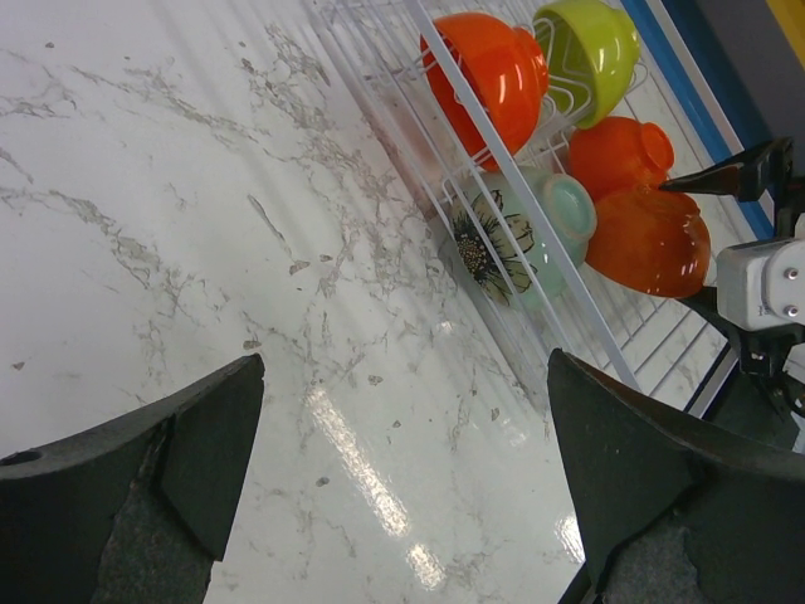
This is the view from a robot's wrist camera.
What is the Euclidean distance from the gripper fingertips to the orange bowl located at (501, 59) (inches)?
9.8 inches
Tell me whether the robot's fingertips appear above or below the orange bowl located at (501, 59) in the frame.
Below
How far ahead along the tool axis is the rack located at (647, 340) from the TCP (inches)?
8.2 inches
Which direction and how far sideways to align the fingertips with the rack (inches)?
Right 9.6 inches
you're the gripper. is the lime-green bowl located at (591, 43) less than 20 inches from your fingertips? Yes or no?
Yes
